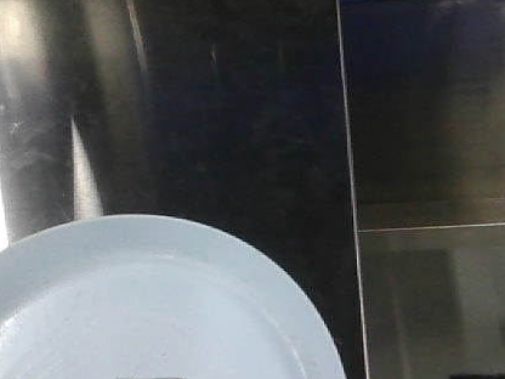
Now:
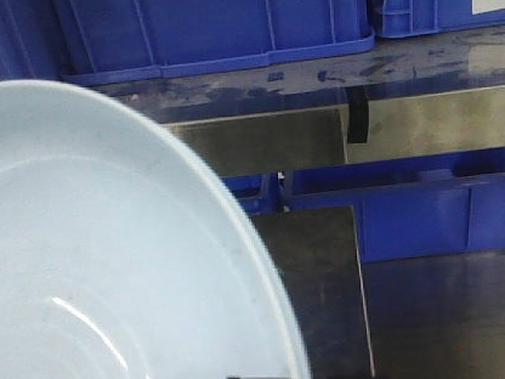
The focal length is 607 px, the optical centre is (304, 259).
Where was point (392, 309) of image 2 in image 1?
[363, 66]
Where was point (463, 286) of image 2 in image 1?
[449, 40]
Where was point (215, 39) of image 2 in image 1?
out of view
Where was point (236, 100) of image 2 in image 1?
out of view
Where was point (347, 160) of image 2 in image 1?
out of view
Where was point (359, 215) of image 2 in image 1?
out of view
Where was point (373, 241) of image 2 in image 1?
out of view
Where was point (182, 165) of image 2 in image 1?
out of view
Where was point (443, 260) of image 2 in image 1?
[429, 5]
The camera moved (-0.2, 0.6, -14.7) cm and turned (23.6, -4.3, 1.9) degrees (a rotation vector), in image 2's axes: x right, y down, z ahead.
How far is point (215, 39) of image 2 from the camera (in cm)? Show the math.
Same point in image 1: out of view, so can't triangulate
Depth ≈ 68.1 cm
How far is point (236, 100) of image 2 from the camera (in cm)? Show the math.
Same point in image 1: out of view, so can't triangulate
Depth ≈ 57.8 cm
